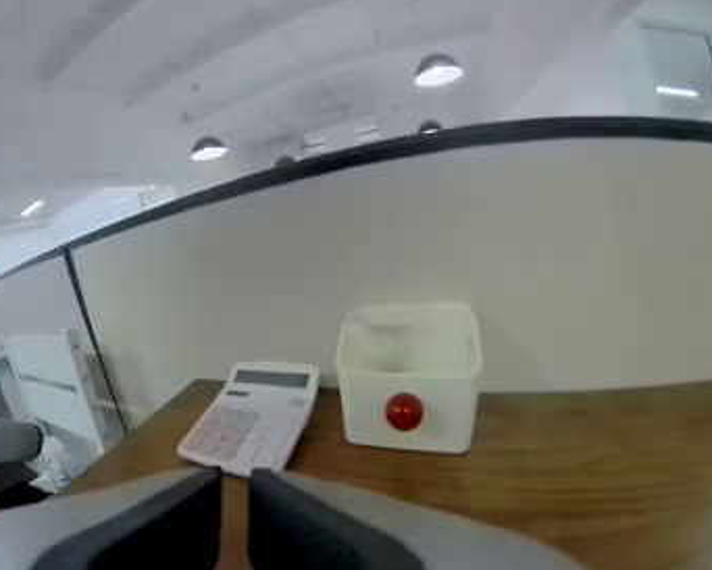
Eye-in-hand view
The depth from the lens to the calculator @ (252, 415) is 298 millimetres.
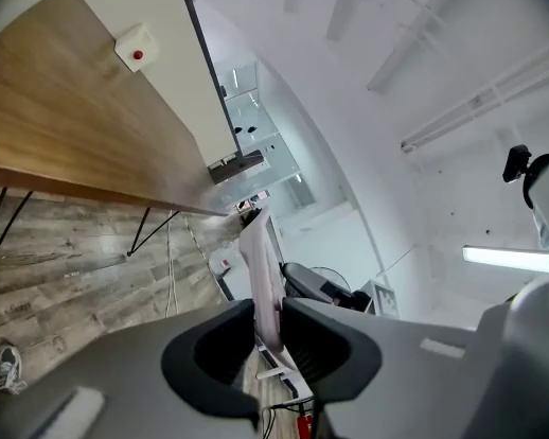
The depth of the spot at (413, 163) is 2128 millimetres.
